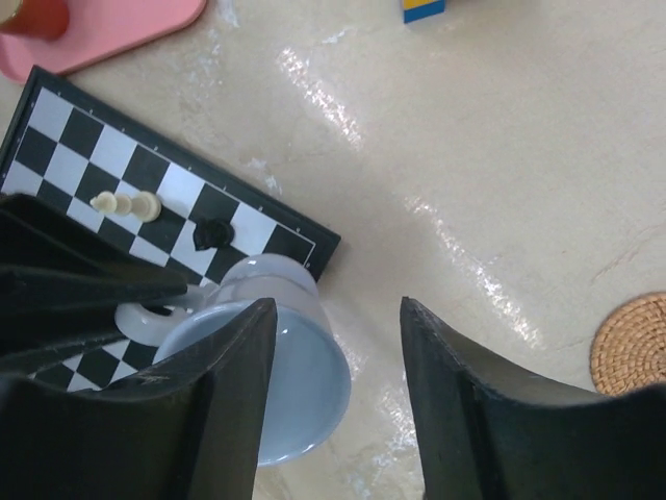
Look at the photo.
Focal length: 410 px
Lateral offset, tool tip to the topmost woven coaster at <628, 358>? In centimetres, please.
22.0 centimetres right

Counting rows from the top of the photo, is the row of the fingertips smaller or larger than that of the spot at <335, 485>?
smaller

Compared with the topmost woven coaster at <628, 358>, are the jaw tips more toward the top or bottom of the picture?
top

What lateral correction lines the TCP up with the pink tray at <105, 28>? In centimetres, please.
21.1 centimetres left

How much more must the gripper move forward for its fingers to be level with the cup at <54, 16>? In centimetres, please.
roughly 30.3 centimetres

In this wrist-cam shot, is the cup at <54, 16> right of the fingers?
no

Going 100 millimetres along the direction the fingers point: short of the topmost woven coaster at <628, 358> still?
no

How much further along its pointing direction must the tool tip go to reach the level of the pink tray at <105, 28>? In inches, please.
roughly 12.1 inches

